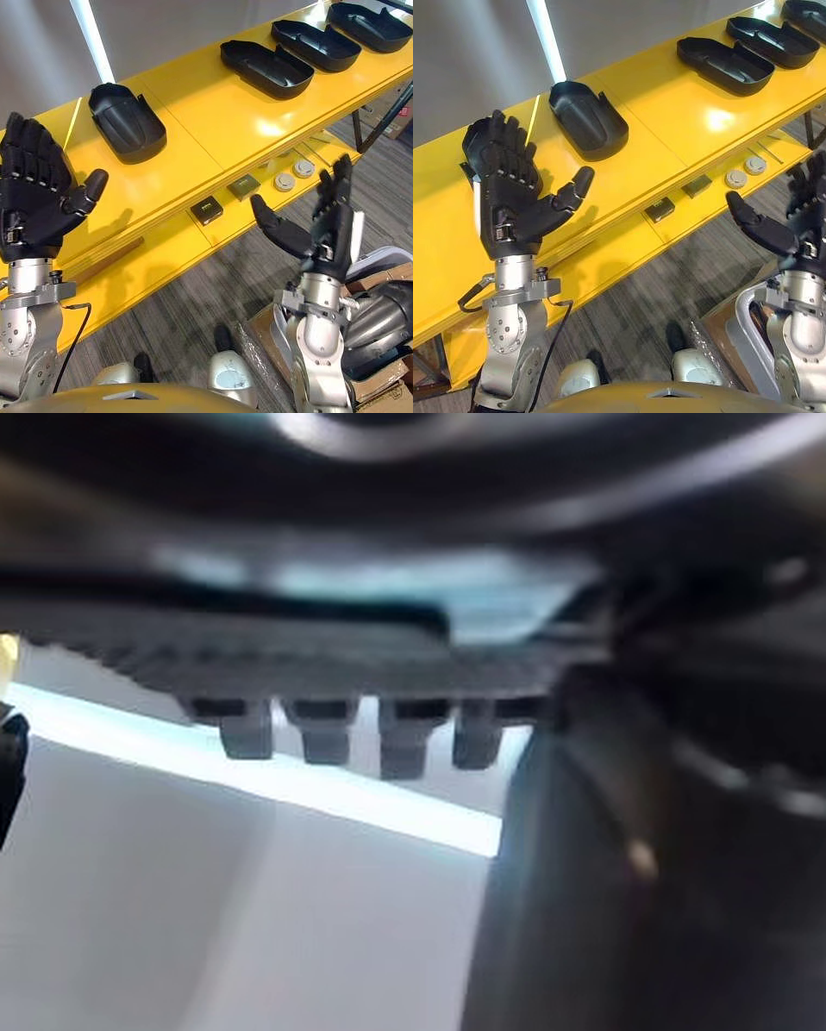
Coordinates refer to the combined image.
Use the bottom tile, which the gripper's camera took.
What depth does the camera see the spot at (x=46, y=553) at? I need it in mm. Approximately 67 millimetres
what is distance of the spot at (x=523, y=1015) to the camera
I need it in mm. Approximately 65 millimetres
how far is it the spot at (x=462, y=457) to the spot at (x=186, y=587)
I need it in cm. Approximately 3 centimetres
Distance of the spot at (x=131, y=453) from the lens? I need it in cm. Approximately 7 centimetres
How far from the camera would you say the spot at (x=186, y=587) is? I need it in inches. Approximately 3 inches
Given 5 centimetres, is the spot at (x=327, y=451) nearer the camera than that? Nope
